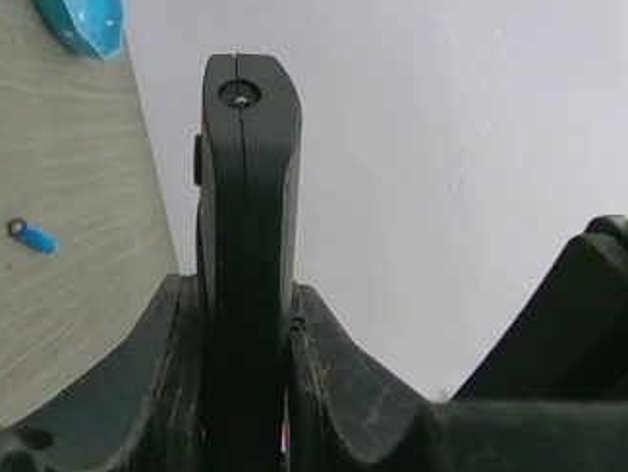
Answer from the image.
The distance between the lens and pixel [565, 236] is 0.811 meters.
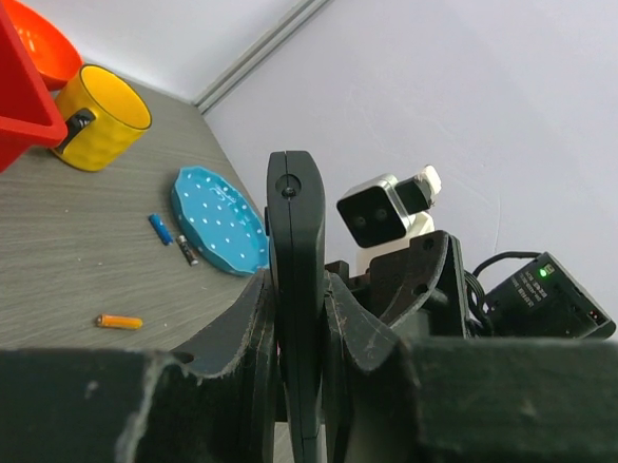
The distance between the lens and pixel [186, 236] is 0.548 meters.
